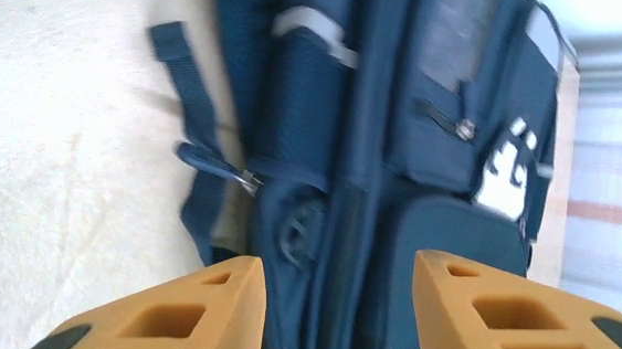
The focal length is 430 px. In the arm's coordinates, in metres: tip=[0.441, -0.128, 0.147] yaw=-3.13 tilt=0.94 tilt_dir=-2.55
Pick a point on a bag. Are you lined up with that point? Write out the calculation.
Bag: at (393, 56)
Where the gripper would land if lowered straight down: (93, 192)
Gap right in the image ≈ 0.135 m
Gap up in the image ≈ 0.067 m
Image right, in the arm's axes = (cos(yaw), sin(yaw)) = (cos(-3.13), sin(-3.13)) = (-1.000, -0.012)
Image up, in the arm's axes = (-sin(yaw), cos(yaw)) = (0.012, -1.000)
Move = gap right · image right + gap up · image up = 0.135 · (-1.000, -0.012) + 0.067 · (0.012, -1.000) = (-0.134, -0.069) m
Target = tip + move = (0.441, -0.128) + (-0.134, -0.069) = (0.307, -0.197) m
Distance to move = √((-0.134)² + (-0.069)²) = 0.151 m
Lined up (within 0.02 m)? 0.151 ≥ 0.02, so no
